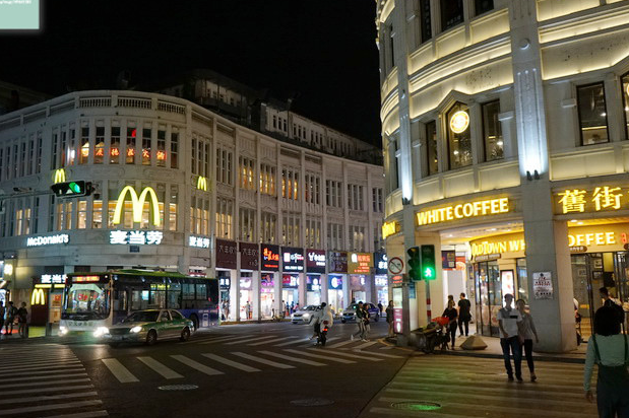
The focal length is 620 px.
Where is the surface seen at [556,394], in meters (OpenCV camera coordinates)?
(4.56, 3.50, 12.02)

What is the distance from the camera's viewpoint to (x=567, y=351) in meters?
18.4

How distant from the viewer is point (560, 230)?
19.0 meters

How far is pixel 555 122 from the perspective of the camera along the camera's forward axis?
1923cm

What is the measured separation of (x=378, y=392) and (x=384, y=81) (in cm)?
1797

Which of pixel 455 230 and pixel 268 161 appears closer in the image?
pixel 455 230

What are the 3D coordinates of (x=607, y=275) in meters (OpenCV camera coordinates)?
(9.35, 2.13, 20.39)

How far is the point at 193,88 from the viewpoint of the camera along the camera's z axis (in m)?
50.9

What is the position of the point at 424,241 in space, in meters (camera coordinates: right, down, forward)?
(4.10, 1.24, 23.58)

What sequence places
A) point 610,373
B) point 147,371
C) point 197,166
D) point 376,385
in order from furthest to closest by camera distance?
point 197,166
point 147,371
point 376,385
point 610,373

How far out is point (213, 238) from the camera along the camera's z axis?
46.1 metres

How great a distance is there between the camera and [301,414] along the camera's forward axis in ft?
33.3

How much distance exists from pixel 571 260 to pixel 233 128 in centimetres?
3285

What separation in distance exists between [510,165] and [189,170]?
28.1 meters

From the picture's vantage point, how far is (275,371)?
1616 centimetres

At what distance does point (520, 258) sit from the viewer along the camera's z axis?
908 inches

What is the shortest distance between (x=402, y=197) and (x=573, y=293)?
6850 mm

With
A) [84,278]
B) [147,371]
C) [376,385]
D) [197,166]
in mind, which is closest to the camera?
[376,385]

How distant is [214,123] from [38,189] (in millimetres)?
13522

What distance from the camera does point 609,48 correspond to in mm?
18517

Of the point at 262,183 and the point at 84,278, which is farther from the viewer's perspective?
the point at 262,183

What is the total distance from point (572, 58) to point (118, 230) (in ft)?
98.2
